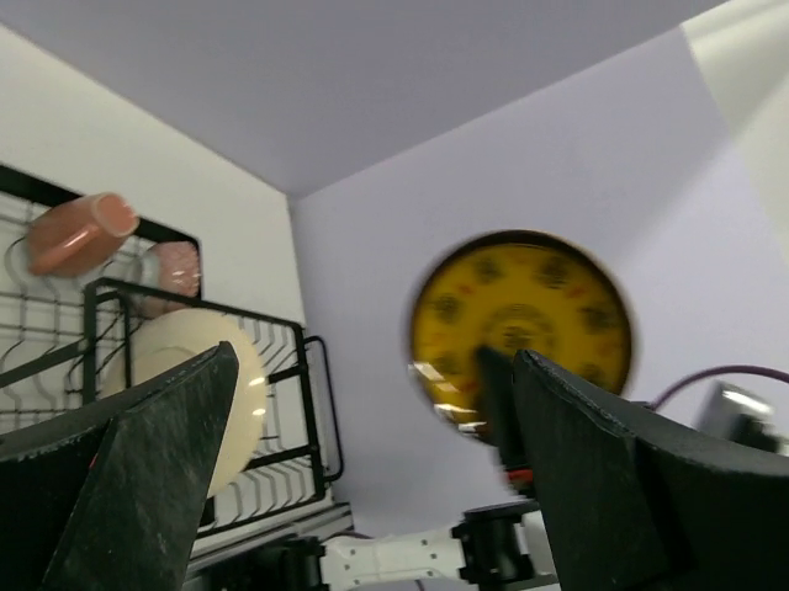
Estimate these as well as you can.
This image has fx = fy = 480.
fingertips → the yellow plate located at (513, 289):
0.19 m
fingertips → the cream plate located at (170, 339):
0.28 m
